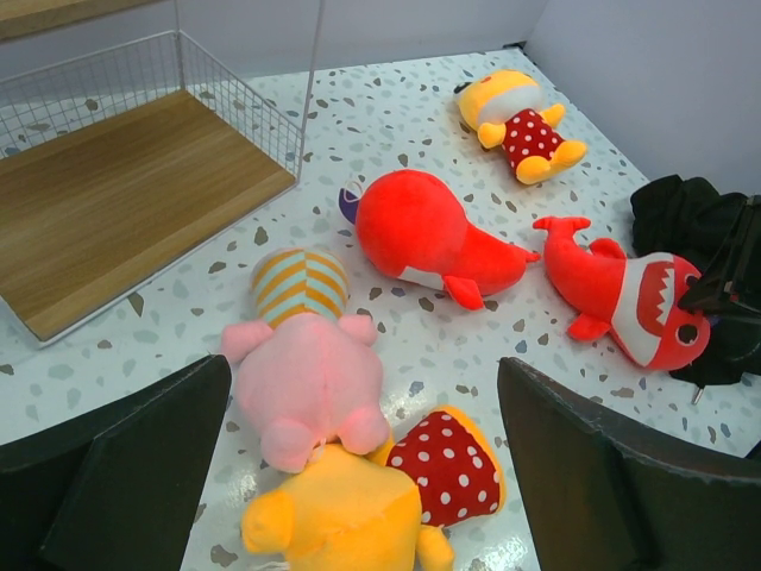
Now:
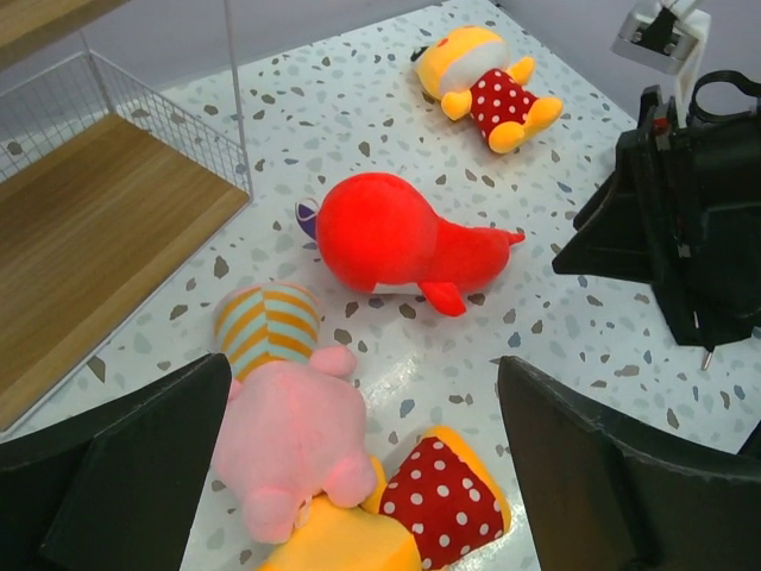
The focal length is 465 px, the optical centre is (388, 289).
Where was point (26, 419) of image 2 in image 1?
[66, 334]
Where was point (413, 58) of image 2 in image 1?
[456, 91]
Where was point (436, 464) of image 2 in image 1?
[444, 431]
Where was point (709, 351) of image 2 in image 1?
[700, 388]
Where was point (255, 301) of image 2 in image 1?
[296, 259]
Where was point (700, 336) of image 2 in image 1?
[693, 373]
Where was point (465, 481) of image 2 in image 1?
[470, 448]
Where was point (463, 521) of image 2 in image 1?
[464, 483]
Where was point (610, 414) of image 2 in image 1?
on the gripper
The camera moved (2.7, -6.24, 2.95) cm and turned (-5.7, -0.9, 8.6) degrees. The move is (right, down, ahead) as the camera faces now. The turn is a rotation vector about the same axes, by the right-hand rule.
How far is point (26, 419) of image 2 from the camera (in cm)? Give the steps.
Same point in image 1: (66, 334)
Lens distortion: small
Without the rotation = (66, 334) rotated by (5.7, 0.9, -8.6) degrees = (86, 334)
Disparity in y = 334 - 419 = -85 px
Pixels from centre = 334 - 289 = 45 px
Depth = (focal length * move down - pixels from centre * move ahead) / disparity = (465 * (-6.24) - 45 * 2.95) / (-85) = (-2901.6 - 132.75) / (-85) = -3034.35 / (-85) = 35.7 cm
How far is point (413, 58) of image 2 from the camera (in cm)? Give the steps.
Same point in image 1: (456, 91)
Lens distortion: small
Without the rotation = (456, 91) rotated by (5.7, 0.9, -8.6) degrees = (431, 24)
Disparity in y = 24 - 58 = -34 px
Pixels from centre = 24 - 289 = -265 px
Depth = (focal length * move down - pixels from centre * move ahead) / disparity = (465 * (-6.24) - (-265) * 2.95) / (-34) = (-2901.6 - (-781.75)) / (-34) = -2119.85 / (-34) = 62.3 cm
